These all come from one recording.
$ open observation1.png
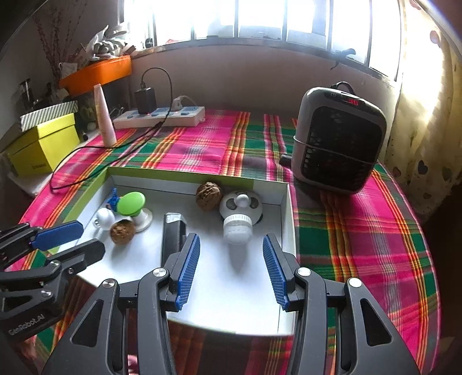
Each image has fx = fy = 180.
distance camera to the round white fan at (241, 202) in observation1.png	18 centimetres.
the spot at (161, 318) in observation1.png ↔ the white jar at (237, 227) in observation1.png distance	11 centimetres.
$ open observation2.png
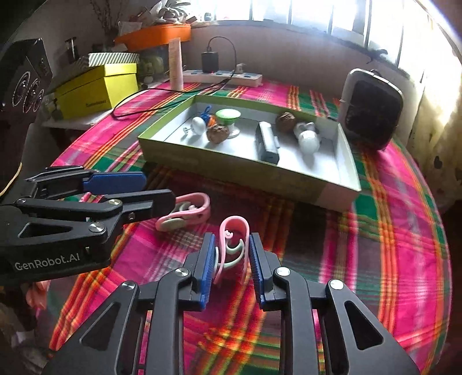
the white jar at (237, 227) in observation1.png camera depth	15 centimetres.
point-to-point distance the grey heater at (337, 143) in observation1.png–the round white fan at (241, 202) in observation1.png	13 centimetres.
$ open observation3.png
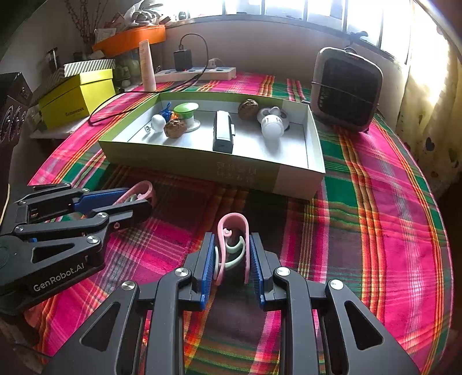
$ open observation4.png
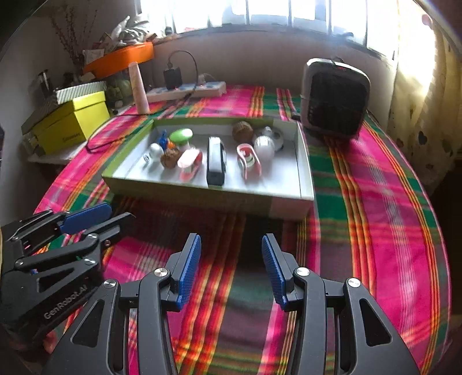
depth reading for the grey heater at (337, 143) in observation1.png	17 centimetres.
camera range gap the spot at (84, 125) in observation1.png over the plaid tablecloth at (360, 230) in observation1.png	24 centimetres.
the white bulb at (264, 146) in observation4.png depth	21 centimetres.
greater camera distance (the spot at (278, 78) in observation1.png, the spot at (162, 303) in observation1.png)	The spot at (278, 78) in observation1.png.
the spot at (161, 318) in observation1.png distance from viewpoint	5 centimetres.
